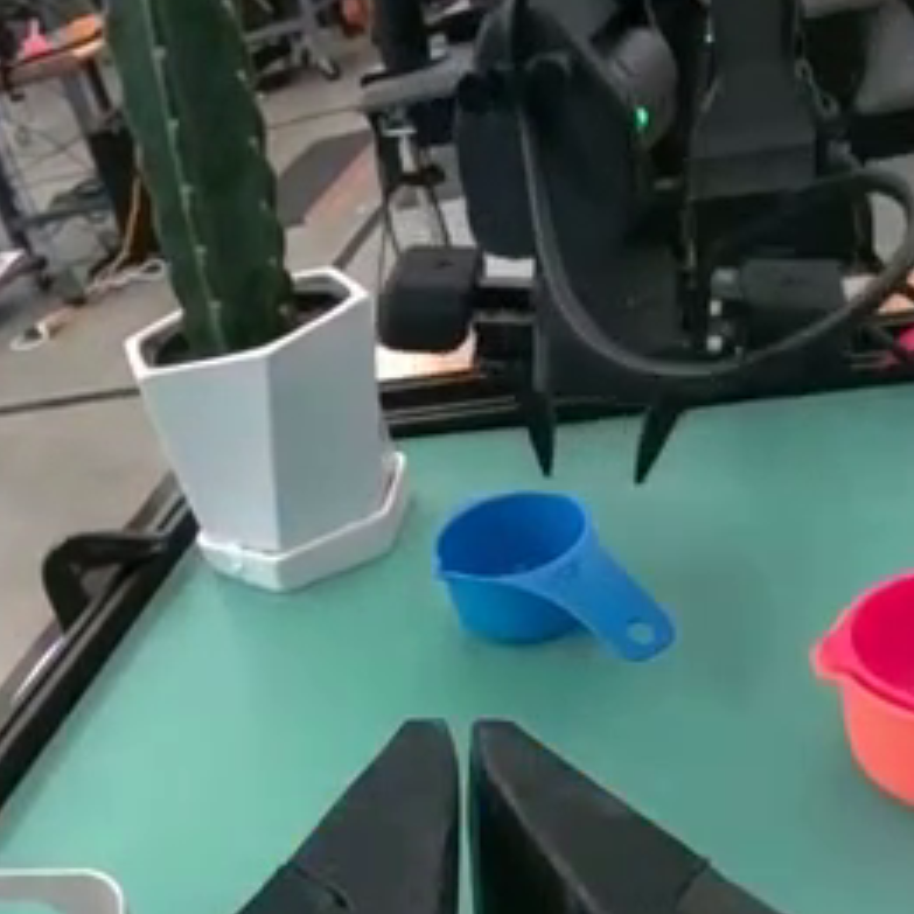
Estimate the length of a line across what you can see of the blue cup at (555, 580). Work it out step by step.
Actual span ≈ 7.0 cm
Edge pixels: (548, 638), (567, 499)
Span in the image = √((567 - 548)² + (638 - 499)²) = 140 px
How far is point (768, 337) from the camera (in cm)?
43.7
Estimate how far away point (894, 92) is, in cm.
90.3
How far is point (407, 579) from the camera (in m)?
0.613
